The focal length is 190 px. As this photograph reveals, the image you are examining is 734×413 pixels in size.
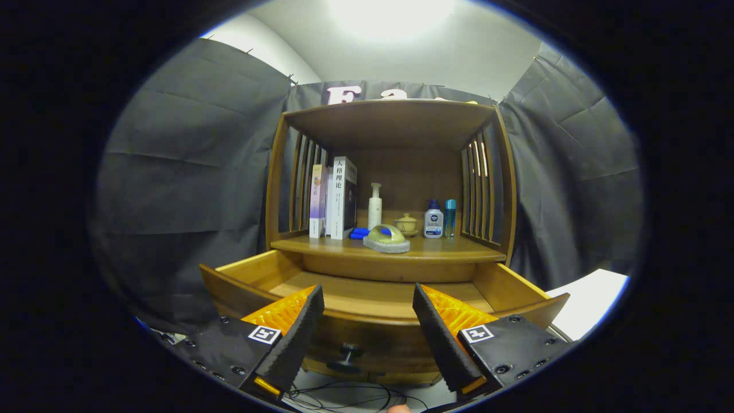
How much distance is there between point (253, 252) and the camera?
2.704 ft

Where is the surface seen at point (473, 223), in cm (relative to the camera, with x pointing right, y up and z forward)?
(32.3, -3.6, 52.9)

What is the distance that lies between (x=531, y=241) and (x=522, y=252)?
0.118 meters

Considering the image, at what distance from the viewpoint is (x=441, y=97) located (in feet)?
3.907

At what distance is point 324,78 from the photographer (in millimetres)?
2498

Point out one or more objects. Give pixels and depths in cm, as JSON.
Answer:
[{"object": "countertop", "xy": [453, 249], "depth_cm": 39.8}, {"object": "small lidded pot", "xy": [406, 223], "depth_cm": 58.4}, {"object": "white pump bottle", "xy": [374, 205], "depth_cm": 59.9}, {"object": "wooden cabinet", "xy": [390, 132], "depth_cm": 52.9}]

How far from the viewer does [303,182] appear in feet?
1.777

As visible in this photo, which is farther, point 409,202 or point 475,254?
point 409,202

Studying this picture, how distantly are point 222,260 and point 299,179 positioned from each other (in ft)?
2.152

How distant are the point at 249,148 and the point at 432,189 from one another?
39.92 inches

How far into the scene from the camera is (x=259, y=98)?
0.873 meters

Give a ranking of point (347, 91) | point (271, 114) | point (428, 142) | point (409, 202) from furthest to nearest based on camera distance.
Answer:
point (347, 91)
point (271, 114)
point (409, 202)
point (428, 142)

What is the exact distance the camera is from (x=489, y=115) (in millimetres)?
336

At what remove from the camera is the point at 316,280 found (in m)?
0.430

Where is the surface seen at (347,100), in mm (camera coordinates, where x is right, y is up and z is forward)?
(-186, 1008, 1199)

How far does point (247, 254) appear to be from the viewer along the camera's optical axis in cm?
79.7

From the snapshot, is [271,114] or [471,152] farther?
[271,114]

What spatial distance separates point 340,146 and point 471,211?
0.538 metres
